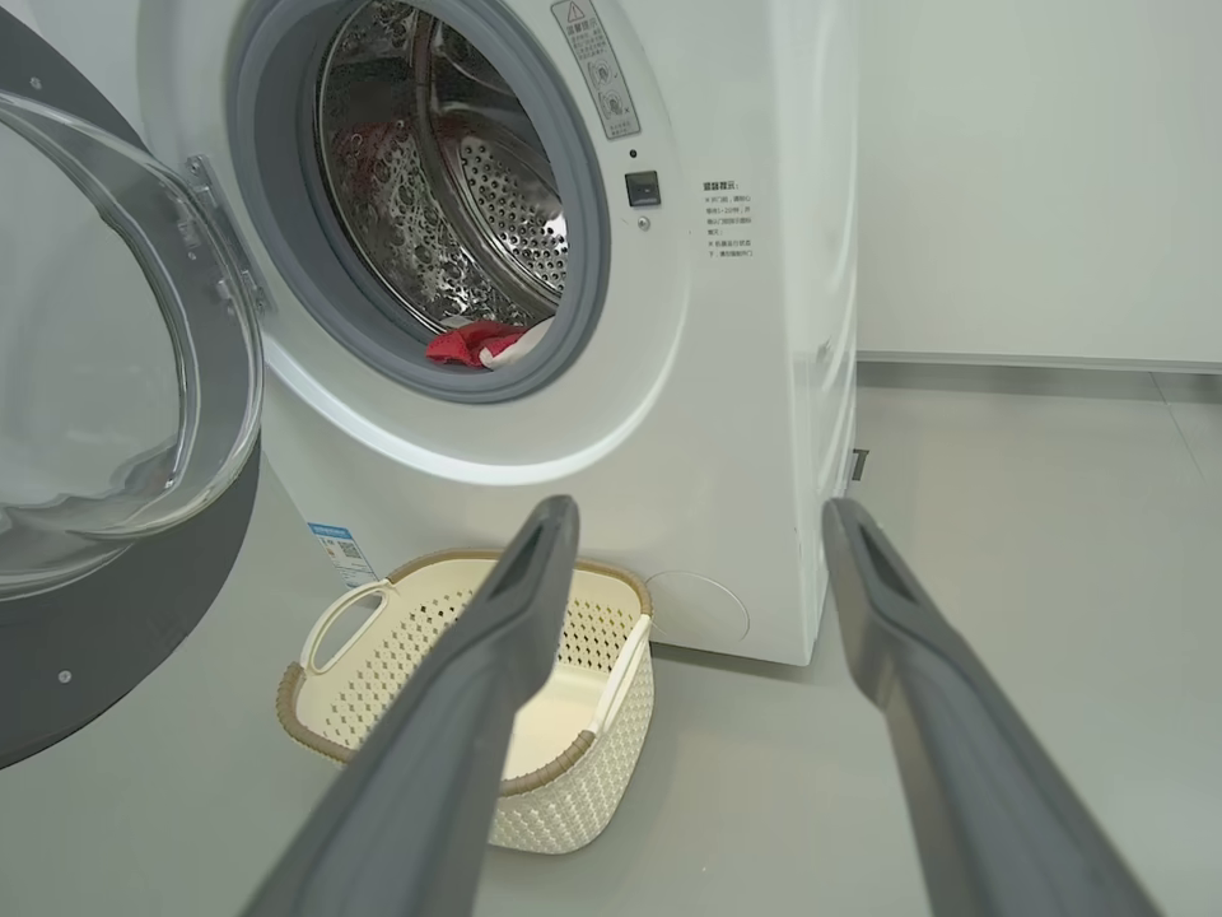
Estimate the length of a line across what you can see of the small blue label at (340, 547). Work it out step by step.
True size ≈ 8.3 cm
Edges: (325, 524), (364, 582)
Size in the image = sqrt((364 - 325)^2 + (582 - 524)^2) = 70 px
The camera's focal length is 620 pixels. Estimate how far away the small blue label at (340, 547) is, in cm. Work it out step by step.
Distance from the camera = focal length * true size / size in the image = 620 * 8.3 / 70 = 73.5 cm
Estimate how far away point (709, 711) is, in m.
0.588
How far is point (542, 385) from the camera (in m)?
0.517
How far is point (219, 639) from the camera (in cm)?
78.8
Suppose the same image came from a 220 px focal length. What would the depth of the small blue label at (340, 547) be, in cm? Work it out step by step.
Distance from the camera = focal length * true size / size in the image = 220 * 8.3 / 70 = 26.1 cm
